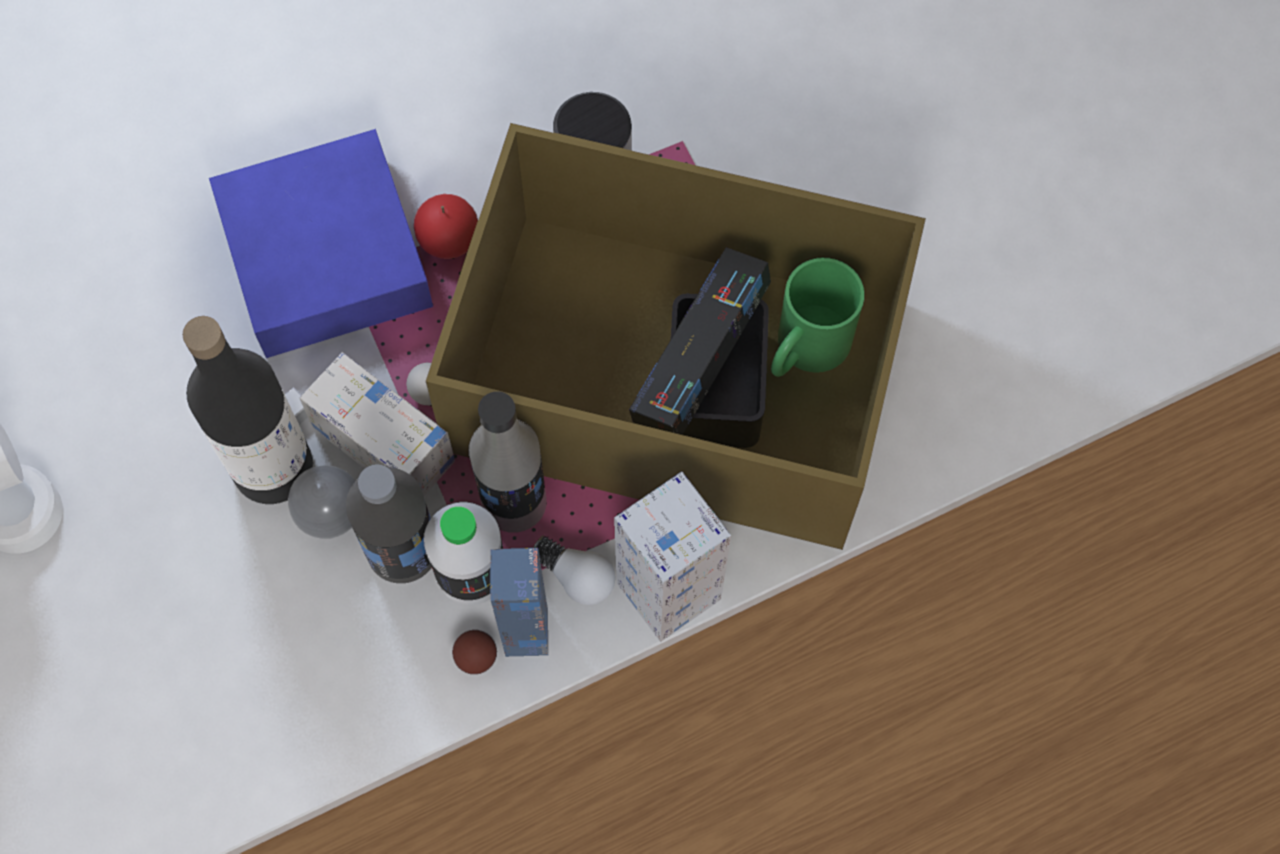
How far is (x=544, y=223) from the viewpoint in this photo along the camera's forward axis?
5.914ft

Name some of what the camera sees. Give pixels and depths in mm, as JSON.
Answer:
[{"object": "box", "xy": [320, 243], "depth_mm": 1732}]

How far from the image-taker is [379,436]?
164.3 centimetres

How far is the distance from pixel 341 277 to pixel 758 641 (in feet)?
3.097

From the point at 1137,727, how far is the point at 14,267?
150.0cm

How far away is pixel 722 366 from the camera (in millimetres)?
1744

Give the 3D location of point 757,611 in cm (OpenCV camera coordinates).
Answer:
(15.7, 24.6, 245.6)

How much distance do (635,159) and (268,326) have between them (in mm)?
374

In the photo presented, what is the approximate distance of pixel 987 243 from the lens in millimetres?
1802

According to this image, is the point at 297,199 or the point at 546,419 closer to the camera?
the point at 546,419

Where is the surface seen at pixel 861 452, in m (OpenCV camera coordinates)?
(0.191, 0.022, 1.584)

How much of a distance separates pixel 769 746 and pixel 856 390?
0.792 meters

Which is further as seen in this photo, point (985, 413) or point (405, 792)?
point (405, 792)

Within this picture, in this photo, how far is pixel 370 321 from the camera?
175.5cm

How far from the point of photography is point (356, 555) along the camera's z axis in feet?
5.526

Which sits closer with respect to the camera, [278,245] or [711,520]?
[711,520]

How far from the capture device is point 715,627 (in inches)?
96.38

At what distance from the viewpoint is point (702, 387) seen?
1.639 metres
